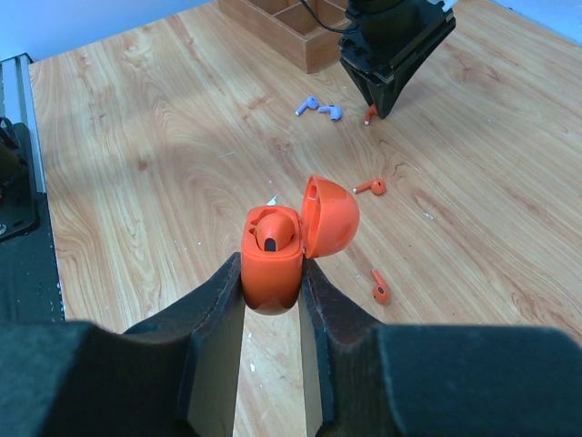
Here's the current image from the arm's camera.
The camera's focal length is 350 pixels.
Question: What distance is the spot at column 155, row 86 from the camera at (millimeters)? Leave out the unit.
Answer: 519

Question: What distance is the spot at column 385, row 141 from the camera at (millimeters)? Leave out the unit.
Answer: 411

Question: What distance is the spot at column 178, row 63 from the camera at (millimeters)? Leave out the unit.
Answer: 548

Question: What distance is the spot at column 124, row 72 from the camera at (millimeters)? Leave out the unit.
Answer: 547

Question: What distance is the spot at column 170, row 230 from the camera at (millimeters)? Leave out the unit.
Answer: 370

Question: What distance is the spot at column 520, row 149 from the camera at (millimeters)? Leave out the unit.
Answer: 385

